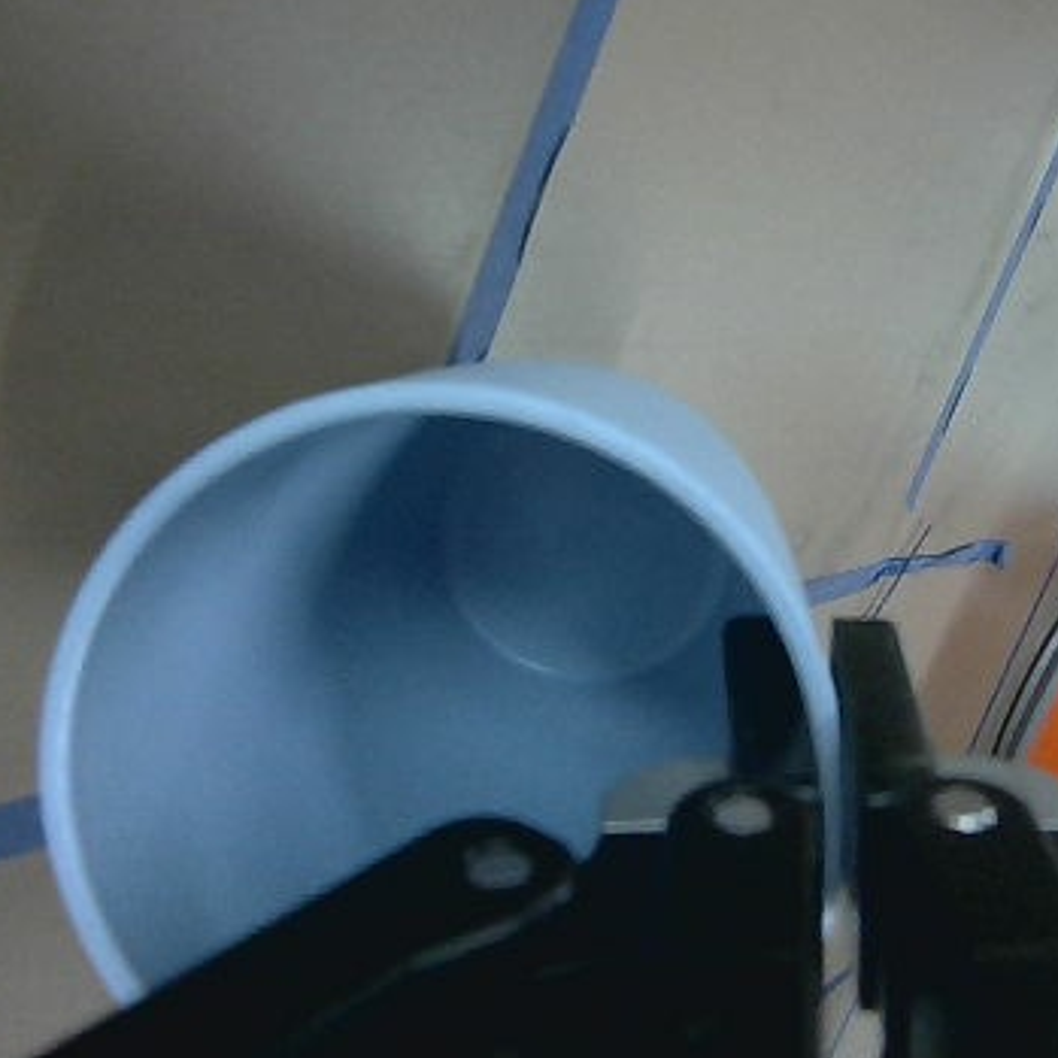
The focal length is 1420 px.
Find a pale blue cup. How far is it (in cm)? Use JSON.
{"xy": [428, 598], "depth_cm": 23.2}
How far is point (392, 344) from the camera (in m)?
0.227
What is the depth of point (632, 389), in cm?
20.4
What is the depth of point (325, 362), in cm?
21.7
